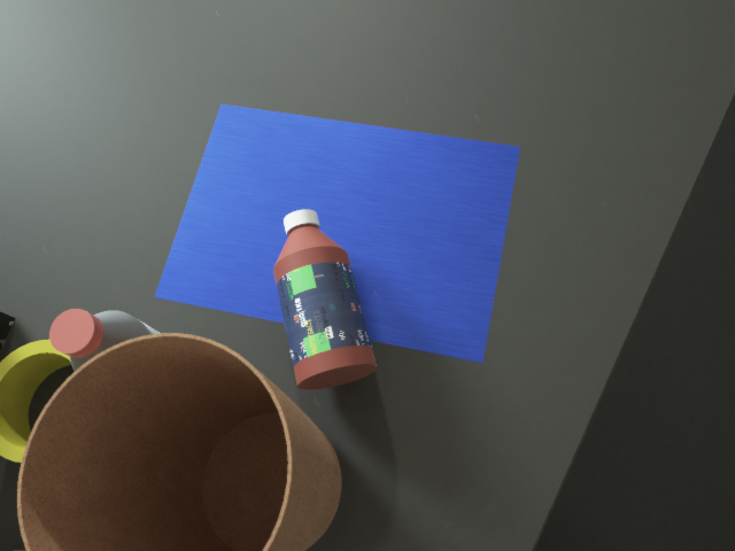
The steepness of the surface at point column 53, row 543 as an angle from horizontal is 89 degrees.
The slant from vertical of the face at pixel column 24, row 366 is 1 degree.
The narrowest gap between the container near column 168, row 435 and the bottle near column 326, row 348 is 1.7 cm.
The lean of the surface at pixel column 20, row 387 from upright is 0 degrees.
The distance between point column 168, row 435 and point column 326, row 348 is 12.8 cm.
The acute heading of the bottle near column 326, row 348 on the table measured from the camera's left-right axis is 76 degrees.
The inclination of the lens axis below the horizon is 70 degrees.
